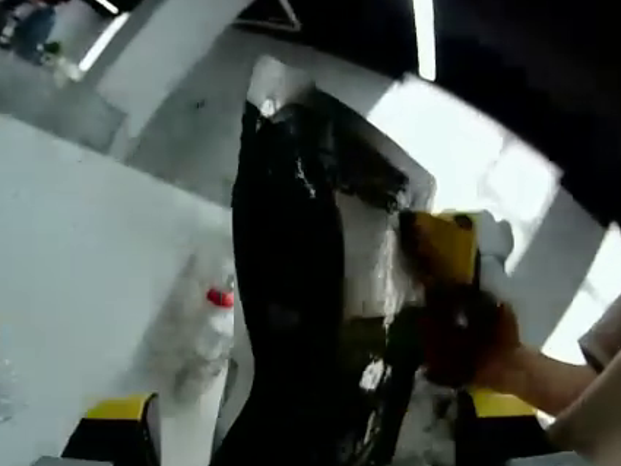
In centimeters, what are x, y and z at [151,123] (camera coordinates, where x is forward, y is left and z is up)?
(307.6, 180.0, 130.1)

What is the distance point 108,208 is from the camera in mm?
631

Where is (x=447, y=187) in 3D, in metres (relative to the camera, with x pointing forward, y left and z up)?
(2.259, -1.076, 0.372)

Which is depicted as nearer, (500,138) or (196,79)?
(500,138)

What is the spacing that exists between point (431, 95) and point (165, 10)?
2.382 metres

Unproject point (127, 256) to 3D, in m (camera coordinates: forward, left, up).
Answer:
(0.516, 0.346, -0.038)

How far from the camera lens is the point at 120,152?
97.64 inches

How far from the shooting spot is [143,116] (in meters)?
2.441

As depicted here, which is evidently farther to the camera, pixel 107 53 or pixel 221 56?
pixel 221 56

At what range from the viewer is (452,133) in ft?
7.579

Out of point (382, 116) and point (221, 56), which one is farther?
point (221, 56)

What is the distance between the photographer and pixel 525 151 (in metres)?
2.109

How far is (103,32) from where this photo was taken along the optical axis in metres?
2.788

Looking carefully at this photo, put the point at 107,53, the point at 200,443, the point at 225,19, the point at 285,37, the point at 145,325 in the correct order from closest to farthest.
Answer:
the point at 200,443, the point at 145,325, the point at 107,53, the point at 225,19, the point at 285,37

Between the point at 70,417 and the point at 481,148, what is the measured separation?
275.9 centimetres

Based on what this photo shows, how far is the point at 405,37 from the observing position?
241.4 cm

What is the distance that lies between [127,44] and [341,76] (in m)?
1.912

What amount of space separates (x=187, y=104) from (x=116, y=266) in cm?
310.2

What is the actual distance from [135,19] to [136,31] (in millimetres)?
246

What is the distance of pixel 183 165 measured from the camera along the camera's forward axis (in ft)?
9.493

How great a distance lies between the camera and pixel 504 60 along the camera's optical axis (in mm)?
1892

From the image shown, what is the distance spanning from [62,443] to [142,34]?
9.101ft

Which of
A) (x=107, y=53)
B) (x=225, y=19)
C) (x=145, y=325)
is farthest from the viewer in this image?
(x=225, y=19)
